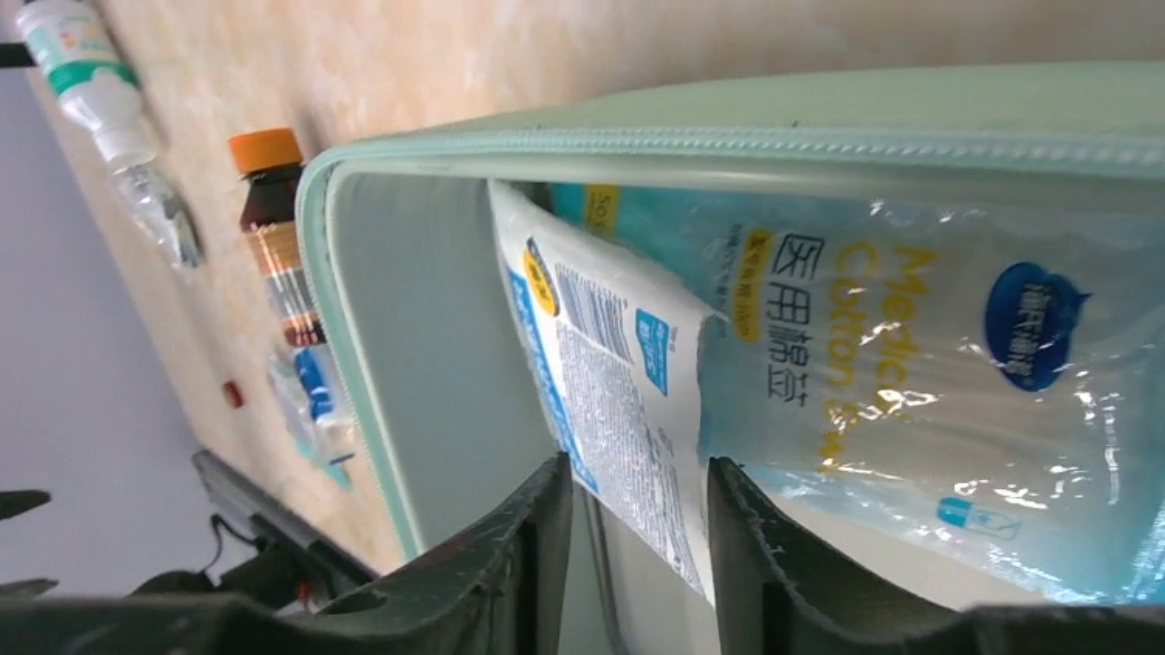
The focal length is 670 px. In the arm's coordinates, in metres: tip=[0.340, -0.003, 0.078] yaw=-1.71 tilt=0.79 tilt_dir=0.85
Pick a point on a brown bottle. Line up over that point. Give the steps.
Brown bottle: at (267, 154)
Spot straight below the gripper: (656, 457)
Error right in the picture ≈ -0.256 m
Error up in the picture ≈ 0.037 m
Picture right, in the arm's axes = (cos(yaw), sin(yaw)) = (cos(-1.71), sin(-1.71)) = (-0.139, -0.990)
Picture up, in the arm's axes = (-sin(yaw), cos(yaw)) = (0.990, -0.139)
Move = error right × picture right + error up × picture up = -0.256 × (-0.139, -0.990) + 0.037 × (0.990, -0.139) = (0.072, 0.248) m
Target = tip + move = (0.340, -0.003) + (0.072, 0.248) = (0.412, 0.245) m
Length of the move = √(0.072² + 0.248²) = 0.258 m
Lined up before moving (within 0.02 m)? 0.258 ≥ 0.02, so no
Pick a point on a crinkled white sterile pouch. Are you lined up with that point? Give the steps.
Crinkled white sterile pouch: at (1006, 378)
Spot straight below the gripper: (656, 457)
Error right in the picture ≈ 0.062 m
Error up in the picture ≈ 0.029 m
Picture right, in the arm's axes = (cos(yaw), sin(yaw)) = (cos(-1.71), sin(-1.71)) = (-0.139, -0.990)
Picture up, in the arm's axes = (-sin(yaw), cos(yaw)) = (0.990, -0.139)
Move = error right × picture right + error up × picture up = 0.062 × (-0.139, -0.990) + 0.029 × (0.990, -0.139) = (0.020, -0.065) m
Target = tip + move = (0.340, -0.003) + (0.020, -0.065) = (0.360, -0.068) m
Length of the move = √(0.020² + (-0.065)²) = 0.068 m
Lined up (within 0.02 m)? 0.068 ≥ 0.02, so no
